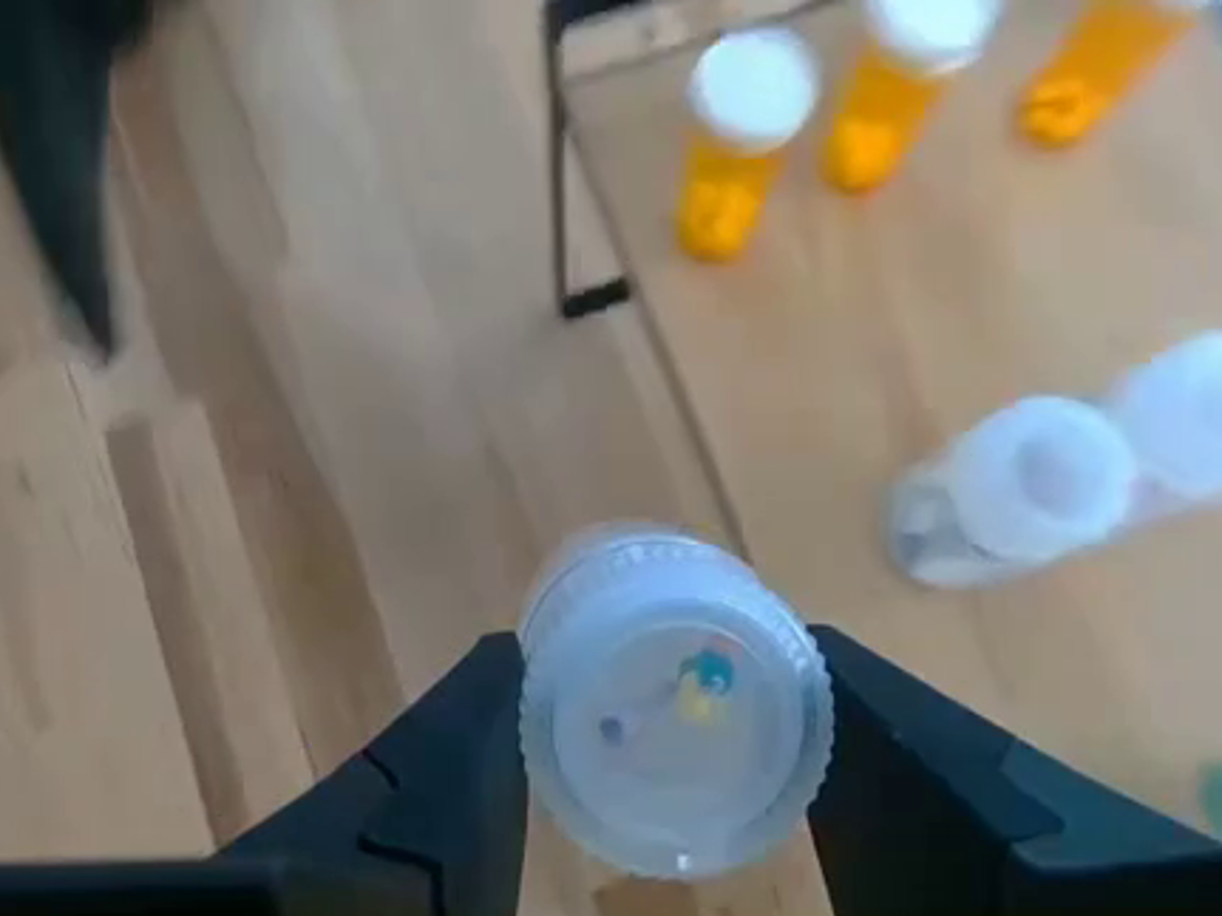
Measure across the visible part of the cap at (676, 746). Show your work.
Actual span ≈ 3.6 cm
Opposite edges: (676, 534), (676, 877)
Span in pixels = 877 - 534 = 343 px
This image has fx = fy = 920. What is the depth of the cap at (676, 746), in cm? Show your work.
Distance from the camera = focal length × actual span / span in pixels = 920 × 3.6 / 343 = 9.7 cm
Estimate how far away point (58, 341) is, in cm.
40.2
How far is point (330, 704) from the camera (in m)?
0.370
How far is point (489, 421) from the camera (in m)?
0.399
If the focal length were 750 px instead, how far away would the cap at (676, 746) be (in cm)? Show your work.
Distance from the camera = focal length × actual span / span in pixels = 750 × 3.6 / 343 = 7.9 cm
